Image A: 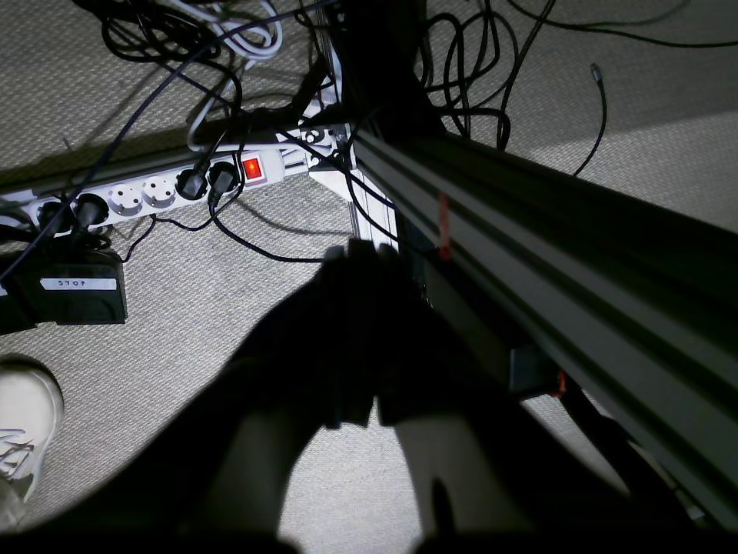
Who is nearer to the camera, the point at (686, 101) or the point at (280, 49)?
the point at (280, 49)
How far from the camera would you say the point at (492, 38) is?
22.7 inches
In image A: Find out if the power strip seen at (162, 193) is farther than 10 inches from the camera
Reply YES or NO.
YES
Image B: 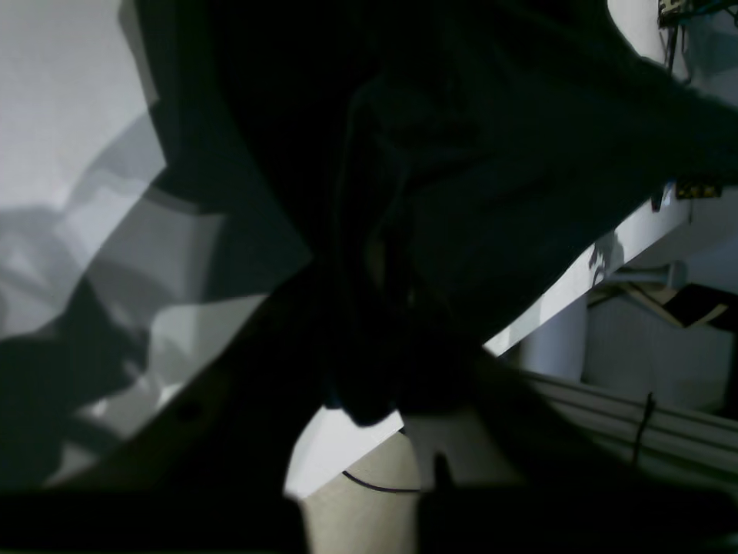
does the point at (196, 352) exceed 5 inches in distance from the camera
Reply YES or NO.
YES
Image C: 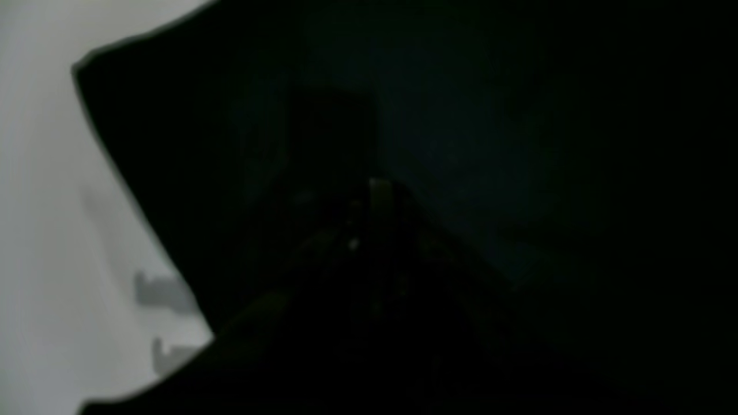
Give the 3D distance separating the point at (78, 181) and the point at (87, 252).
1.5 inches
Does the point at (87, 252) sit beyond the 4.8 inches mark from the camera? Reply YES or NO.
YES
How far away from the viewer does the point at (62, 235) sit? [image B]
5.6 inches
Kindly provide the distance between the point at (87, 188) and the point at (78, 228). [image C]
0.8 inches
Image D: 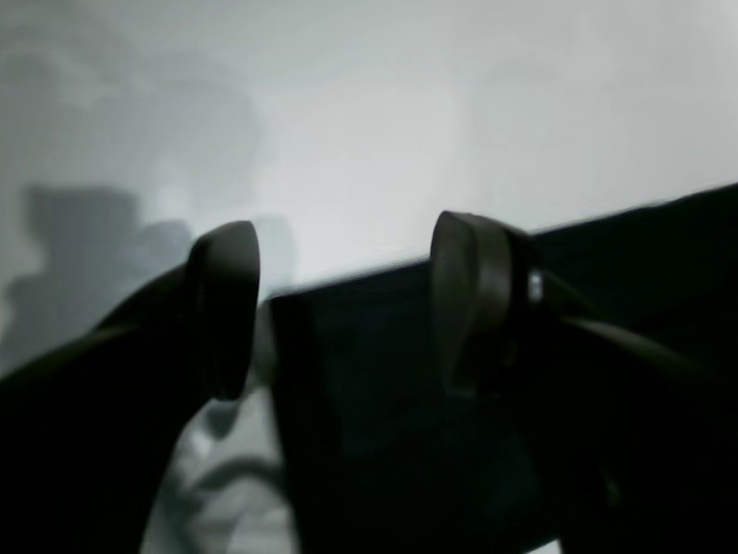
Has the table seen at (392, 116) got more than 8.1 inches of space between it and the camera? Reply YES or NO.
YES
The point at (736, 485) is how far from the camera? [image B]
12.7 inches
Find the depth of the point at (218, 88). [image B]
6.6 inches
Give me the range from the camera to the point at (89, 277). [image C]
6.3 inches
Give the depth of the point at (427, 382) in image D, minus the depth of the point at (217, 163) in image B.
3.4 inches
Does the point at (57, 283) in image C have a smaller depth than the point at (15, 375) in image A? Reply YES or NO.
YES
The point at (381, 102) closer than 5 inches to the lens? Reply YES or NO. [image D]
NO
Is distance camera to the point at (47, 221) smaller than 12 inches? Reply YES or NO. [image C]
YES
